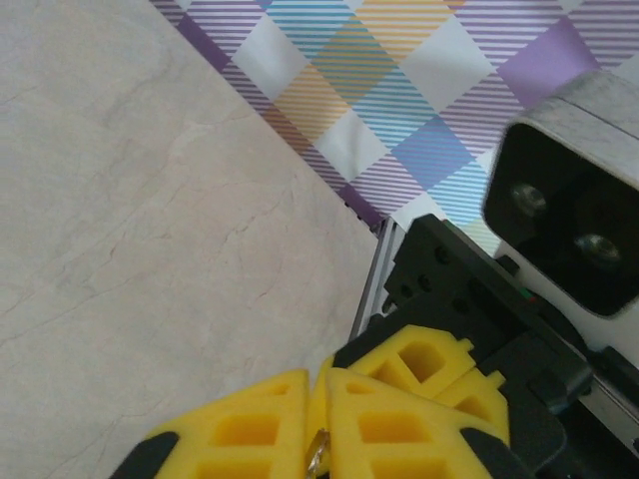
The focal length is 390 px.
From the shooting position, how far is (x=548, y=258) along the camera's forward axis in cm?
9.9

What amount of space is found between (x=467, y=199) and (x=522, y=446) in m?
0.56

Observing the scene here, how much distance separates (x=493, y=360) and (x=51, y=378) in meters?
0.26

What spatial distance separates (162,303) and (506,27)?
0.49 metres

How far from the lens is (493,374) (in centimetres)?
10.6

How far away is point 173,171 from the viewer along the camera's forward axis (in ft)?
1.29

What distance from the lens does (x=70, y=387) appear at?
0.25m

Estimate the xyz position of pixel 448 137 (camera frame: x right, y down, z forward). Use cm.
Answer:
(19.4, -14.9, 56.3)

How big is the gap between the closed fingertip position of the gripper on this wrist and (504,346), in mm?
56

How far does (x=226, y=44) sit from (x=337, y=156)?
235 mm

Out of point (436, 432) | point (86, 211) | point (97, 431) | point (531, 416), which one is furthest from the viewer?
point (86, 211)

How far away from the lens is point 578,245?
89 mm

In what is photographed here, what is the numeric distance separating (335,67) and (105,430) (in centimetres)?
50.3

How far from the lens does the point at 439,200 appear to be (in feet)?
2.05

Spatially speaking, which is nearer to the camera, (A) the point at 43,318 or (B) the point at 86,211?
(A) the point at 43,318

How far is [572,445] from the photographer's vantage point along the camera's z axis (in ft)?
0.39

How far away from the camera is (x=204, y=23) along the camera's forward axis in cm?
56.7

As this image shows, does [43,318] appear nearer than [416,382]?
No

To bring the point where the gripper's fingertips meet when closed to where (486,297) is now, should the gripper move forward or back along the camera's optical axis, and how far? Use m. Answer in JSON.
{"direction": "forward", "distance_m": 0.029}

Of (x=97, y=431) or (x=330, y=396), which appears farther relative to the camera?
(x=97, y=431)

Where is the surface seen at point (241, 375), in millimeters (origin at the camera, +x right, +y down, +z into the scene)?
(-63, 116, 337)

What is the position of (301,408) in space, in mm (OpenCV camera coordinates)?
(-2, 30, 70)

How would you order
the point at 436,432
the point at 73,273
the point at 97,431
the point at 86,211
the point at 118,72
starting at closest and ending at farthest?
the point at 436,432 → the point at 97,431 → the point at 73,273 → the point at 86,211 → the point at 118,72

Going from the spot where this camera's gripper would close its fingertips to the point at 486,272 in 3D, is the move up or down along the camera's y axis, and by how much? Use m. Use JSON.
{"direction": "up", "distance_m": 0.025}

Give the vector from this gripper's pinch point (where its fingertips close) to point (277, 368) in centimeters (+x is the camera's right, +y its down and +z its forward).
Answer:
(-3.5, 8.4, 27.3)

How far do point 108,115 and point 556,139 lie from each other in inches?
15.53

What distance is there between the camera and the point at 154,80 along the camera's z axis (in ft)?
1.42
